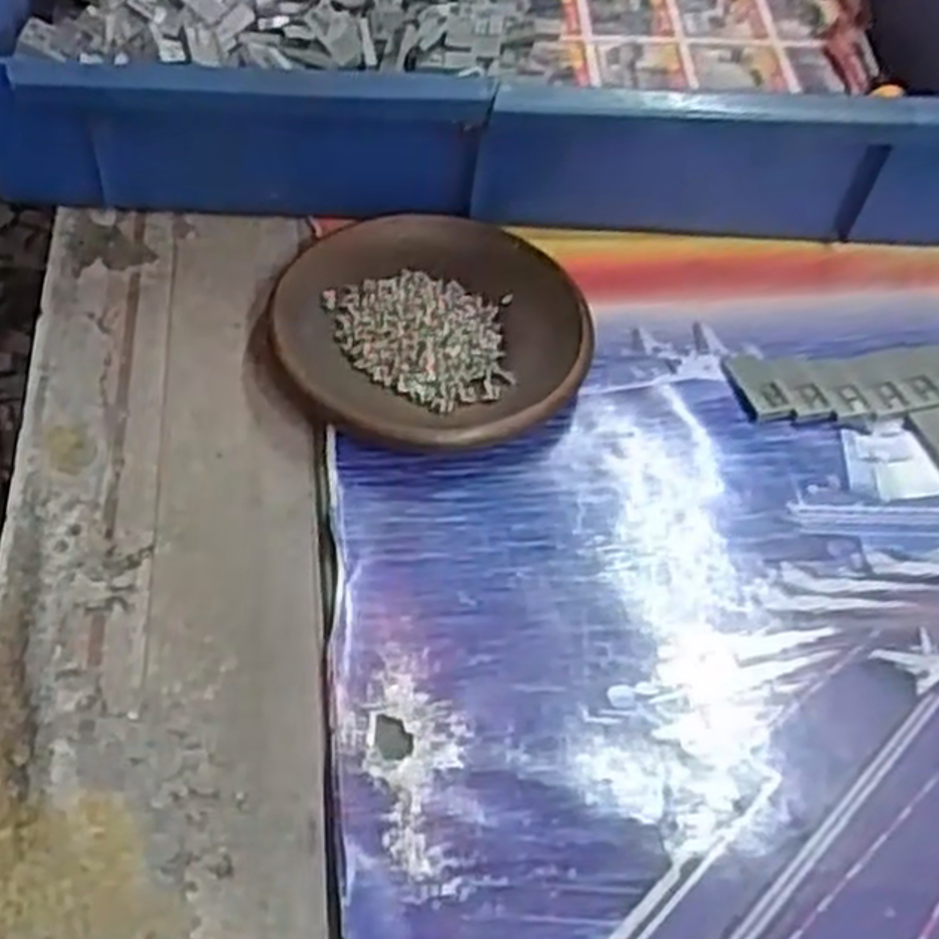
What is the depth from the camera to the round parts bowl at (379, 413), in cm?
41.2
